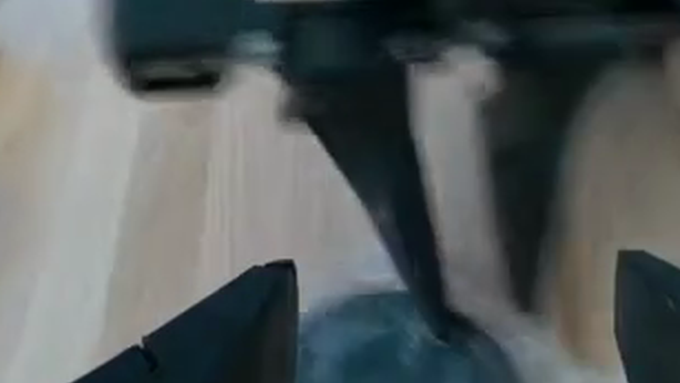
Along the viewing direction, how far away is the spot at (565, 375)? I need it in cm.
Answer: About 21.4 cm from the camera.
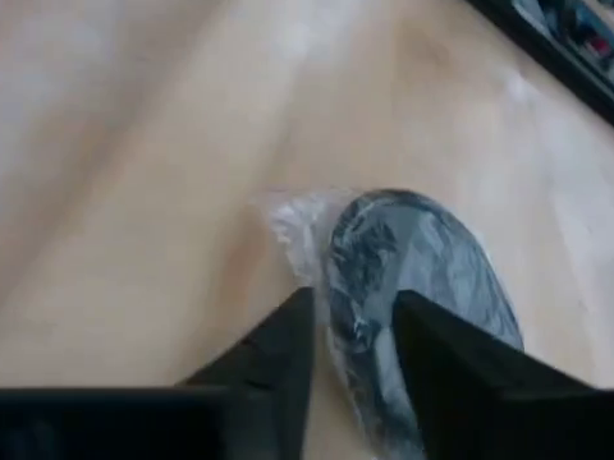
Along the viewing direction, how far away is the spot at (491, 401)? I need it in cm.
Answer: About 5.8 cm from the camera.
